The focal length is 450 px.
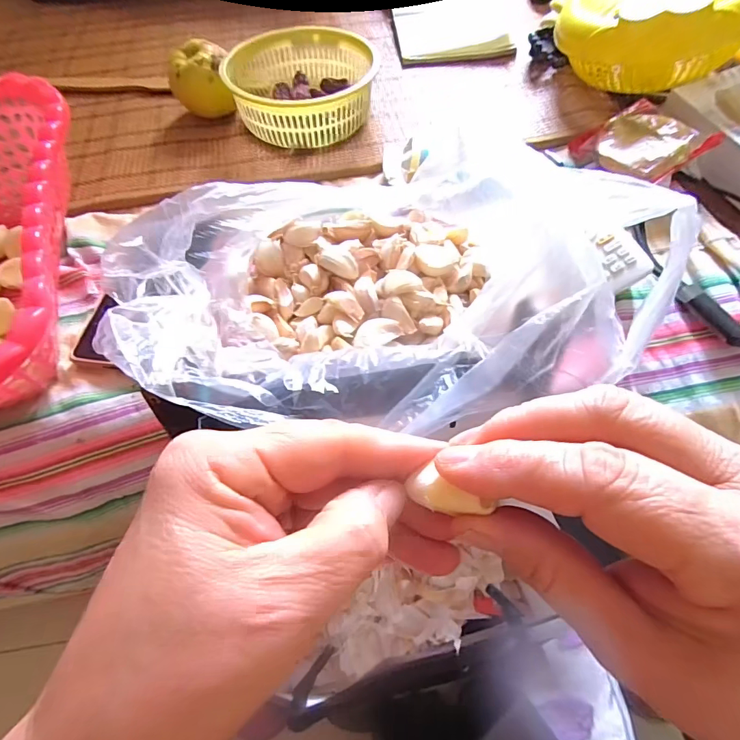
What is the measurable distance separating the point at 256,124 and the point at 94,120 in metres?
0.20

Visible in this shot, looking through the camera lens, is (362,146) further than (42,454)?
Yes

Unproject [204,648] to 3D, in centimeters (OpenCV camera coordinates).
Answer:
(-4.0, 6.7, 10.8)

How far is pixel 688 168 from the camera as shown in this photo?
42.4cm

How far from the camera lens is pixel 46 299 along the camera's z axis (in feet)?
0.90

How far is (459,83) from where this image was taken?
52.0cm

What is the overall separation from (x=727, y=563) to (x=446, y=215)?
1.086 feet

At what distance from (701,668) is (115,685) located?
145 millimetres

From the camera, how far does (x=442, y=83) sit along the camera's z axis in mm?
522

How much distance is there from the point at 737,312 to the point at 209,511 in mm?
405

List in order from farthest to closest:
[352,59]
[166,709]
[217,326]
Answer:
1. [352,59]
2. [217,326]
3. [166,709]

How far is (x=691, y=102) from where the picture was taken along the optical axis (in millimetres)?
408

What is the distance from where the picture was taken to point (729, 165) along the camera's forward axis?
0.39 meters

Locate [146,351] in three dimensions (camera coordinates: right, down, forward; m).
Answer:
(-0.111, -0.009, 0.223)

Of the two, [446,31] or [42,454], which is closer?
[42,454]

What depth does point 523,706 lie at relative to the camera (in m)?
0.28

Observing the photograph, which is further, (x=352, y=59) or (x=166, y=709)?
(x=352, y=59)

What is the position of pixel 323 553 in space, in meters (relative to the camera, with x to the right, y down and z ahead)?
(-0.012, 0.049, 0.121)

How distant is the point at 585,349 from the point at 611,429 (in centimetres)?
7.9

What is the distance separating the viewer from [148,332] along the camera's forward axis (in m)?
0.23

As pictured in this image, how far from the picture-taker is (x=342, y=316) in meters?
0.32

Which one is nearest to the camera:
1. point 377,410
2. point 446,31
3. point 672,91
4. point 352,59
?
point 377,410

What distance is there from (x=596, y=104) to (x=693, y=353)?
0.30 m
